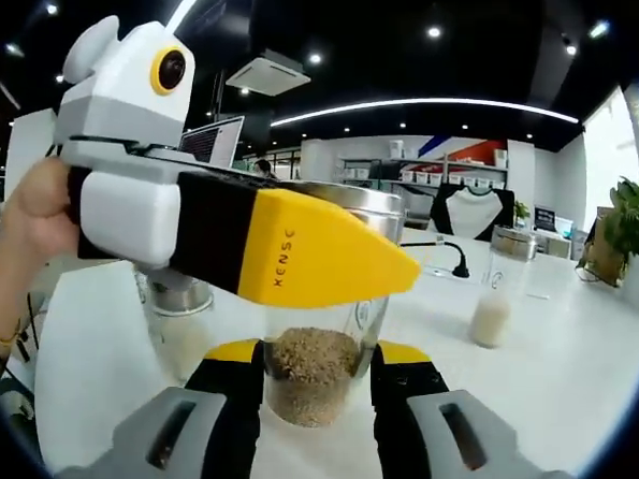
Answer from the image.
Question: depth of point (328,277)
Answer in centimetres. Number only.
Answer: 5.1

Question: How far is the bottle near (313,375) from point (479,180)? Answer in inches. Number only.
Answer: 200.8

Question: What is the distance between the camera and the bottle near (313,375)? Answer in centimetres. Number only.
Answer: 8.2

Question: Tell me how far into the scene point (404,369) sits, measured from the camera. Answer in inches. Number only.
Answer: 2.9

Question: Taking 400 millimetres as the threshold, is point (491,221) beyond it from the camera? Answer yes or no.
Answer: yes

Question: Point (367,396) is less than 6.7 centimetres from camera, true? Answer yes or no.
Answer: no

